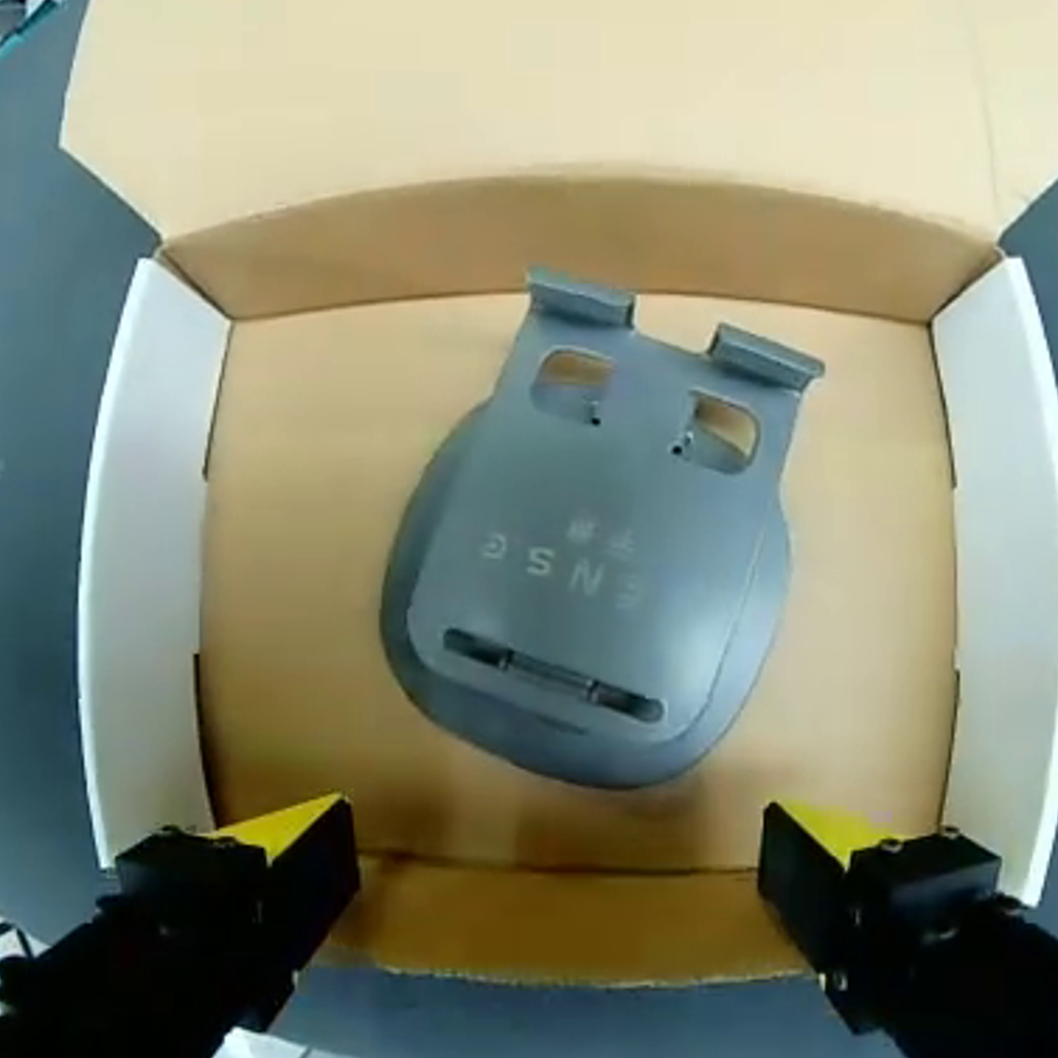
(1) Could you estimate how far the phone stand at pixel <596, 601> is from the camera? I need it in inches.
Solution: 4.1in
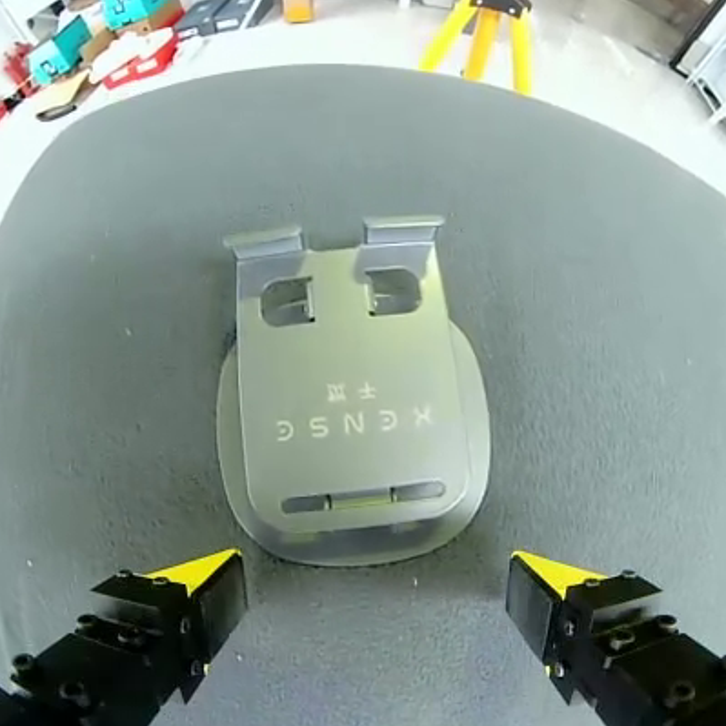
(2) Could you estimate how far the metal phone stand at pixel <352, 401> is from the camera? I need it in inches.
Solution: 3.8in
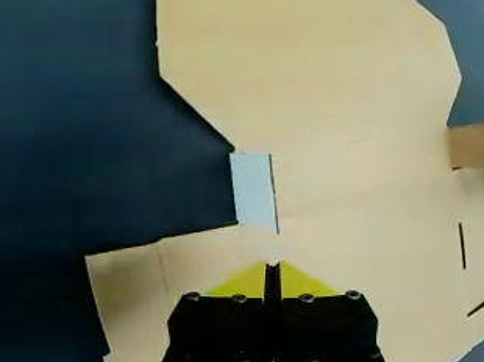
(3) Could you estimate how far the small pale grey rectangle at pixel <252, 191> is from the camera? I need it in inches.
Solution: 6.8in
